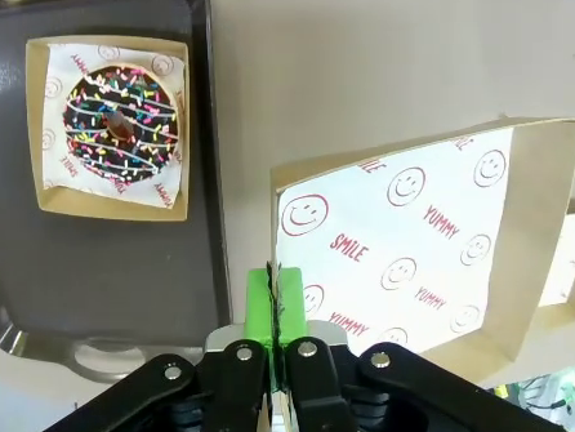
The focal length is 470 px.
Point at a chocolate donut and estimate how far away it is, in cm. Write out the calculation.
Position in the image: (121, 120)
Edge pixels: (79, 81), (163, 165)
Size in the image = sqrt((163 - 79)^2 + (165 - 81)^2) = 119 px
Actual size ≈ 9.2 cm
Distance = focal length * actual size / size in the image = 470 * 9.2 / 119 = 36.3 cm
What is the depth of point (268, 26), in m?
0.360
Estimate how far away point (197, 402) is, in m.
0.090
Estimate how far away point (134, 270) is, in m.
0.430
